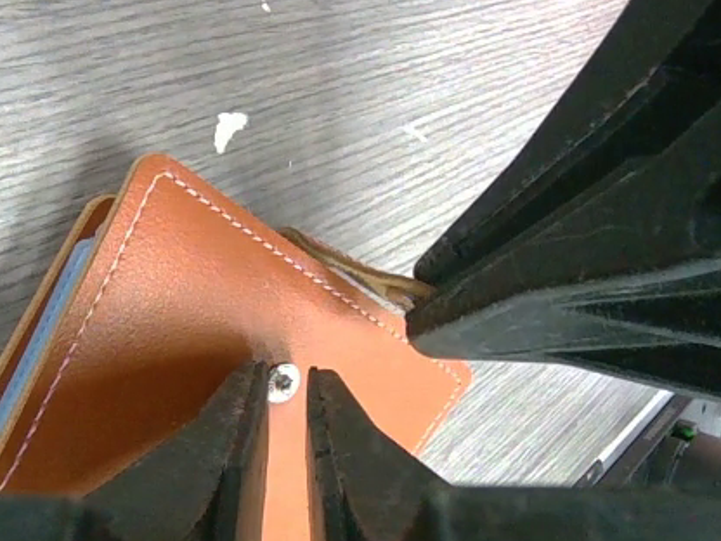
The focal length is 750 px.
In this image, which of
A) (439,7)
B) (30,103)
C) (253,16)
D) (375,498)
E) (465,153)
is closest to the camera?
(375,498)

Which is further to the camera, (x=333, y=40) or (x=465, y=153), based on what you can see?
(x=465, y=153)

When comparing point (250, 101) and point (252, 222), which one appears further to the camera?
point (250, 101)

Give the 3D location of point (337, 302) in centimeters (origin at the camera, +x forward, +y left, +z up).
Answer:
(15.6, 0.5, -0.7)

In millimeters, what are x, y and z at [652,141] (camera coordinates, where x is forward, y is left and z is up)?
(106, -40, 18)

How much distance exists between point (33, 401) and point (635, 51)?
102mm

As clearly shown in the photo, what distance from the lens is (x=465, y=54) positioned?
21.6 cm

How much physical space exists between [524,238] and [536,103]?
14.3 cm

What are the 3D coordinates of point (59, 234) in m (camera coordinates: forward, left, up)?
(0.130, 0.054, 0.006)

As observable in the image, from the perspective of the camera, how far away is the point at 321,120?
0.580 feet

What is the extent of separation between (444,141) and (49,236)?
12.1cm

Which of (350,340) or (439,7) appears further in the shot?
(439,7)

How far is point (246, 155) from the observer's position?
161 mm

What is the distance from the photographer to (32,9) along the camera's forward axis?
0.120 meters

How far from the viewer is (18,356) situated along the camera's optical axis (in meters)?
0.124

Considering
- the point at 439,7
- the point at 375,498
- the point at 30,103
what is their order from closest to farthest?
the point at 375,498, the point at 30,103, the point at 439,7

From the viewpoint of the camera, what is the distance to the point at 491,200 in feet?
0.432

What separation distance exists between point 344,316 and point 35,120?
71 mm

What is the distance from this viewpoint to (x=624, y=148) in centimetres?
10.8

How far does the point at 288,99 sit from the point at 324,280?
4.4 cm

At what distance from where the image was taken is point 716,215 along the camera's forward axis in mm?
85

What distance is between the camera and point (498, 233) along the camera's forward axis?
0.429ft
